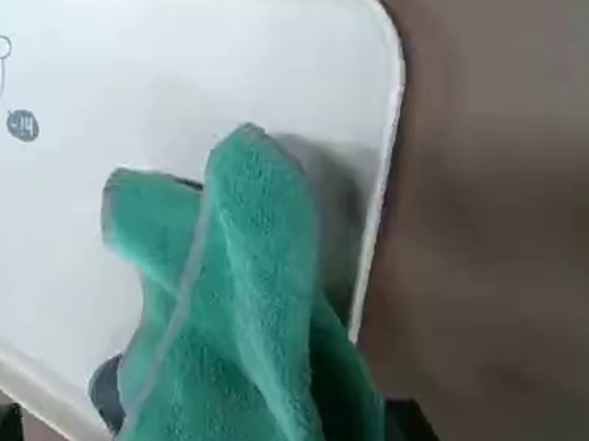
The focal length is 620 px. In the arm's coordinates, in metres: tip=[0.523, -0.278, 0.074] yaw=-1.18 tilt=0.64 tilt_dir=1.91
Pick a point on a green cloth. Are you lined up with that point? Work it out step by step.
Green cloth: at (253, 405)
Going straight down, the gripper lands at: (254, 380)
Error right in the image ≈ -0.009 m
Error up in the image ≈ -0.014 m
Image right, in the arm's axes = (cos(yaw), sin(yaw)) = (cos(-1.18), sin(-1.18)) = (0.381, -0.925)
Image up, in the arm's axes = (-sin(yaw), cos(yaw)) = (0.925, 0.381)
Move = error right × image right + error up × image up = -0.009 × (0.381, -0.925) + (-0.014) × (0.925, 0.381) = (-0.016, 0.003) m
New position = tip + move = (0.523, -0.278) + (-0.016, 0.003) = (0.507, -0.275) m
Distance to move = √((-0.016)² + 0.003²) = 0.016 m
Lined up (within 0.02 m)? 0.016 < 0.02, so yes
